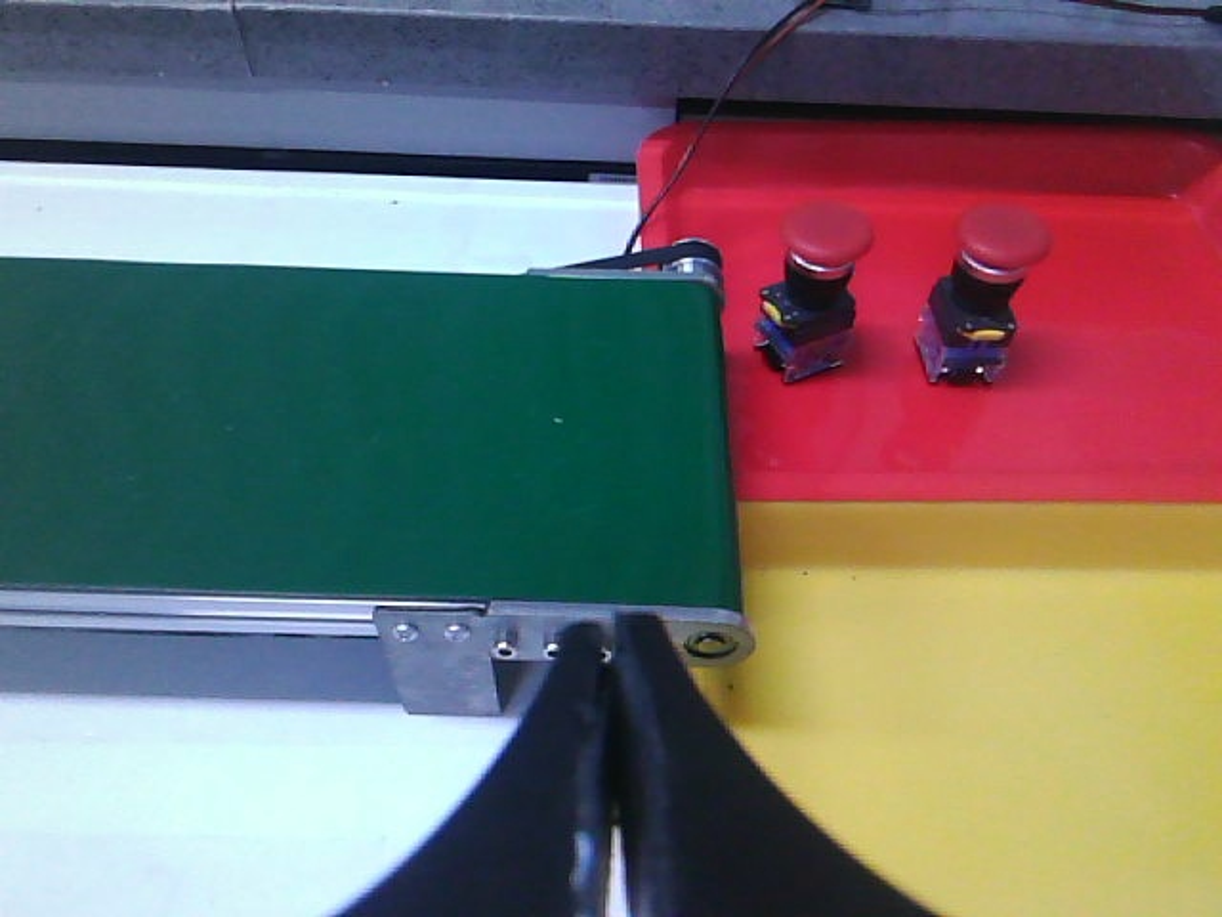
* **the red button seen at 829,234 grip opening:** 4 cm
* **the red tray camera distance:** 42 cm
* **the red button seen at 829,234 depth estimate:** 38 cm
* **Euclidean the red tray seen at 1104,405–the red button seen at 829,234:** 16 cm
